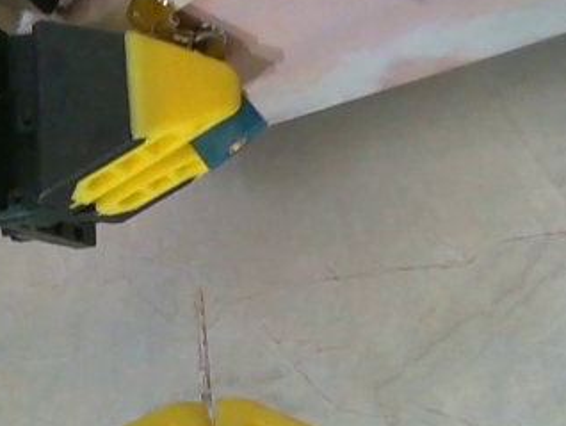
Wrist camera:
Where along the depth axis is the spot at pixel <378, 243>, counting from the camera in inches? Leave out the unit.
10.8

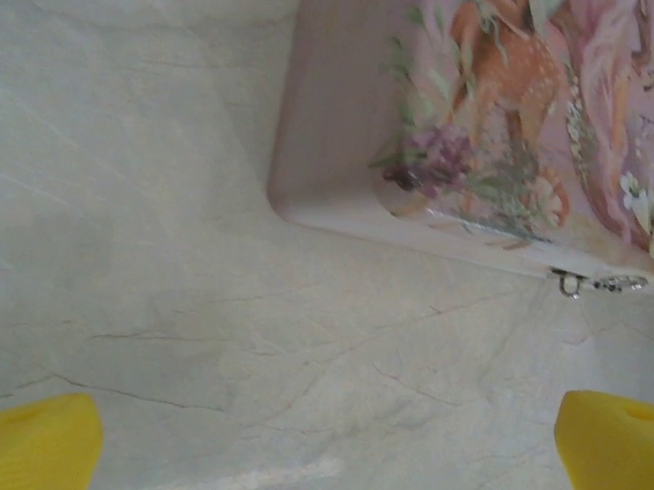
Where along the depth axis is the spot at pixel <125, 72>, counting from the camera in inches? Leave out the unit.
6.1

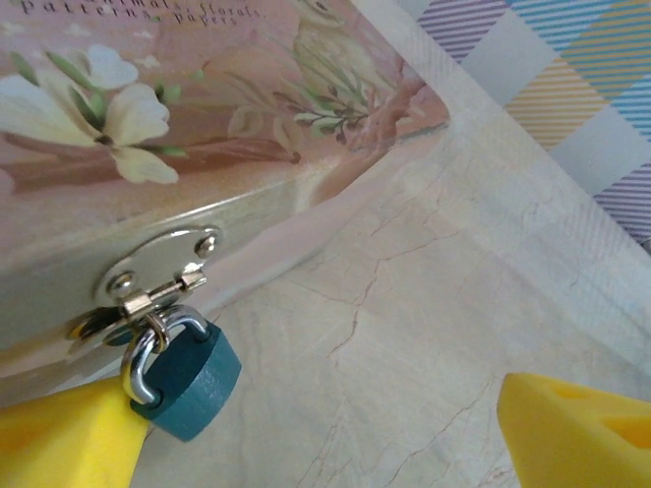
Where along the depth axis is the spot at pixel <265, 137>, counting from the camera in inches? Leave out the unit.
3.5

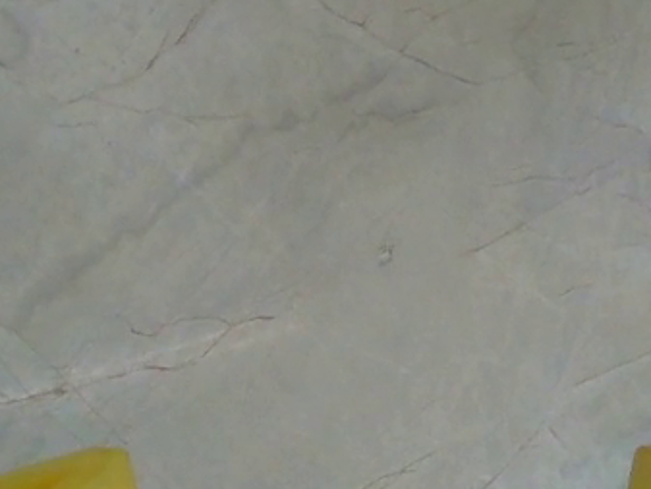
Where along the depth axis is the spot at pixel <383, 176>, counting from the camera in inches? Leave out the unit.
7.9

